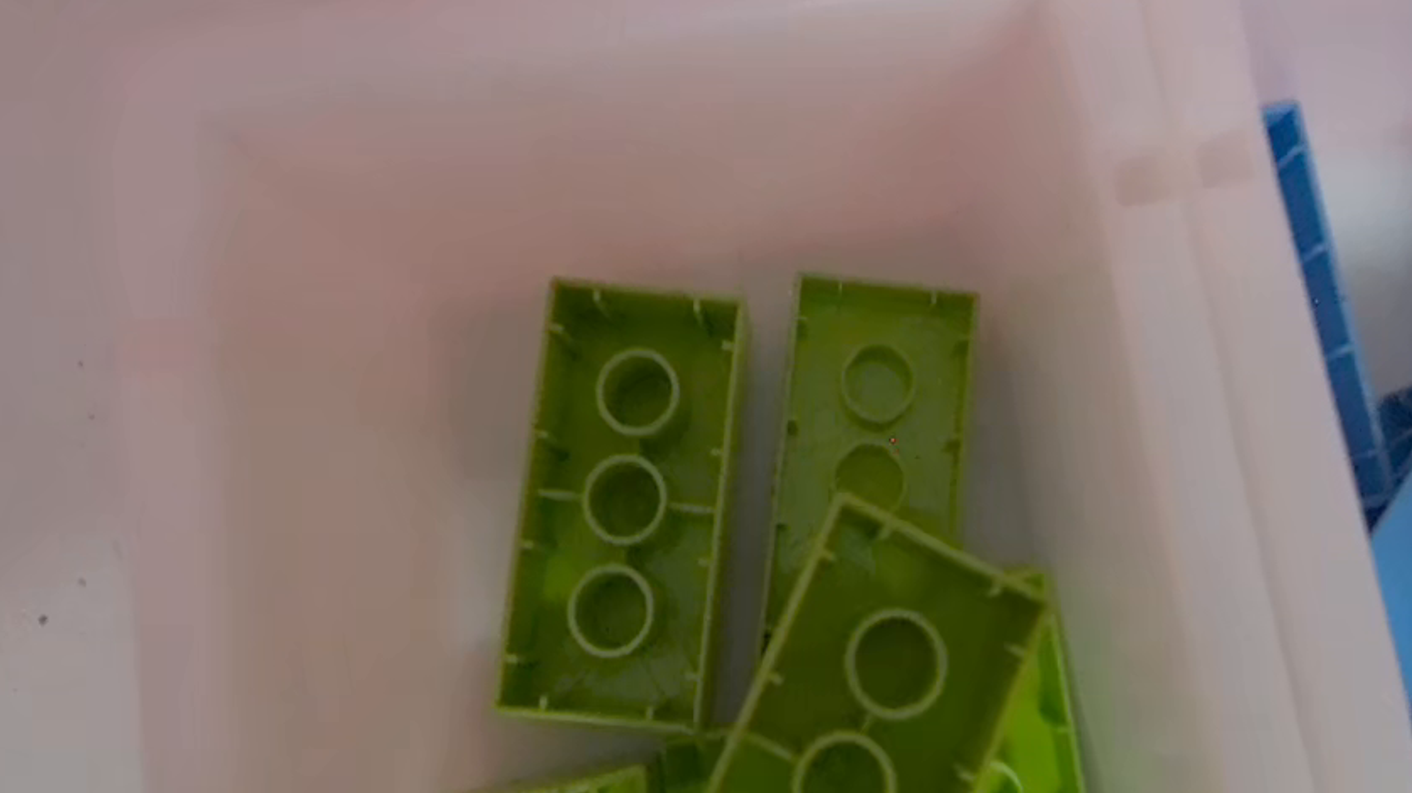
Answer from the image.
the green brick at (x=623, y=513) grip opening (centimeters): 3.2
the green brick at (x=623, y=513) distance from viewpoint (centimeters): 18.1
